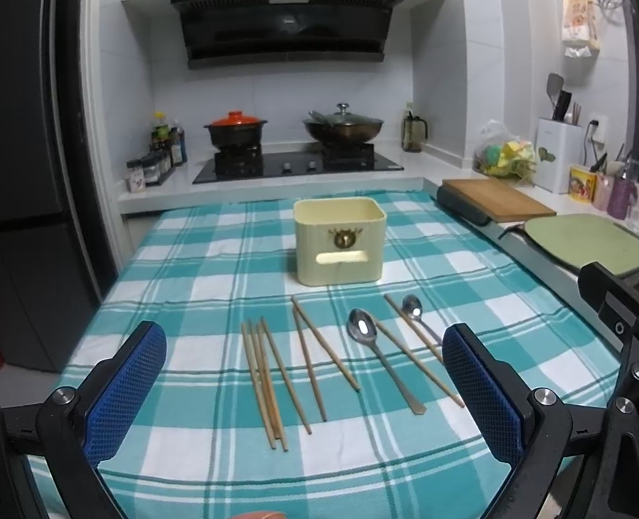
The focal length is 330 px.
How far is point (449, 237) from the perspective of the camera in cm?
76.9

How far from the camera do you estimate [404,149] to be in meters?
1.474

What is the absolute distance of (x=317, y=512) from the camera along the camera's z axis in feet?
0.801

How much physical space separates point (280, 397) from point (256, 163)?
0.983 metres

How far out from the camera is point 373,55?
1282mm

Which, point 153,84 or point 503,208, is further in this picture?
point 153,84

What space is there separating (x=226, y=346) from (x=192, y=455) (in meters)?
0.187

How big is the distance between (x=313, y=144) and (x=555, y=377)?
54.53 inches

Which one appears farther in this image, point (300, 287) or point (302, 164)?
point (302, 164)

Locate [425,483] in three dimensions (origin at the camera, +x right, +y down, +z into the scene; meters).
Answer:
(0.108, 0.228, 0.265)

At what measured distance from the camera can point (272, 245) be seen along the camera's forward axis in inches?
29.44

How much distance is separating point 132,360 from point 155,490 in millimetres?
287

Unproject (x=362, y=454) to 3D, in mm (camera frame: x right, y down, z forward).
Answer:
(47, 208, 306)

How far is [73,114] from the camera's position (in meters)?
0.691

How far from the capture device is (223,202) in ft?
3.230

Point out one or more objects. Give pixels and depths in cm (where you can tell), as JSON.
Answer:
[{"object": "dark fridge", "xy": [0, 144]}, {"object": "smaller spoon", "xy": [414, 310], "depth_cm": 51.3}, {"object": "cream utensil holder", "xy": [339, 241], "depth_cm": 56.2}, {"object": "larger spoon", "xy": [362, 326], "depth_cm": 47.6}]

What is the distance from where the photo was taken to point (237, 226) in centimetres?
85.0

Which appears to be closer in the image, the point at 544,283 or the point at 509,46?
the point at 544,283
